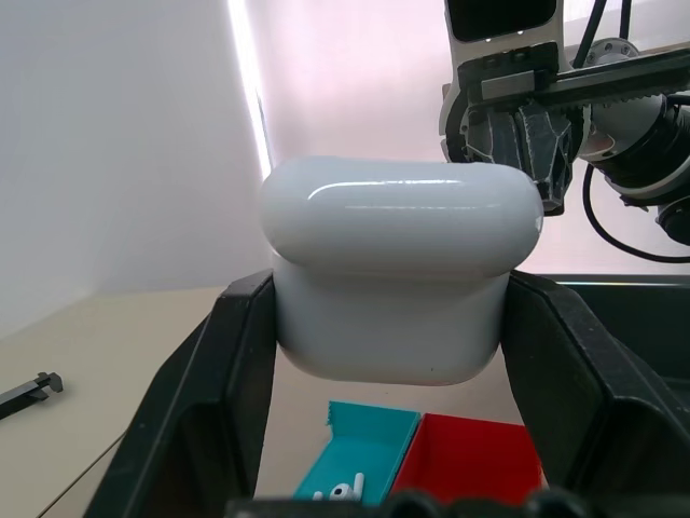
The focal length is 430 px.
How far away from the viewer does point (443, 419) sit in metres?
0.27

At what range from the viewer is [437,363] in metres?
0.09

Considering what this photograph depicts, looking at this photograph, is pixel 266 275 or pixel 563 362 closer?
pixel 563 362

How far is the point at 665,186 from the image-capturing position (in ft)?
0.88

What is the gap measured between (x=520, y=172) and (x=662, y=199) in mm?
267

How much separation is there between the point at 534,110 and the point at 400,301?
0.10 m

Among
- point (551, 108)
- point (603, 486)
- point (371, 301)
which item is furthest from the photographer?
point (551, 108)

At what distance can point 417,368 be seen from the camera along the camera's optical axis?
0.09 meters

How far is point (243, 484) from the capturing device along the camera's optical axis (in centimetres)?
6.9

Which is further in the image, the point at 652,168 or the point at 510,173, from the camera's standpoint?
the point at 652,168

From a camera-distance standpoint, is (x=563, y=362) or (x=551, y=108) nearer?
(x=563, y=362)

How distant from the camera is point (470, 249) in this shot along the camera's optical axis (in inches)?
2.89

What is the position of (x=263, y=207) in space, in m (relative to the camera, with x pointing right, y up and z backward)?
(-0.015, 0.010, -0.078)

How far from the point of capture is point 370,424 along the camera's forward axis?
0.981 ft

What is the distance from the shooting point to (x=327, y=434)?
1.039ft

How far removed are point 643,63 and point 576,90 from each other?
21 millimetres

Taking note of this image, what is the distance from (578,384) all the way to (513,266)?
0.02 m

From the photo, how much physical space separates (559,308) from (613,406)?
0.063 ft

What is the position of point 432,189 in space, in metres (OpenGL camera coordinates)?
(0.015, 0.013, -0.074)

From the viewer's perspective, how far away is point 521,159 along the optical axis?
0.444 ft

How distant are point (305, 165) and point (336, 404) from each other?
25.9 centimetres

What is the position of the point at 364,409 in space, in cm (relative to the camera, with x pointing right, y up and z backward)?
(1.2, -10.4, -29.8)

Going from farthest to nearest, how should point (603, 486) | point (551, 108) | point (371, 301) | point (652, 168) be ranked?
point (652, 168) → point (551, 108) → point (371, 301) → point (603, 486)
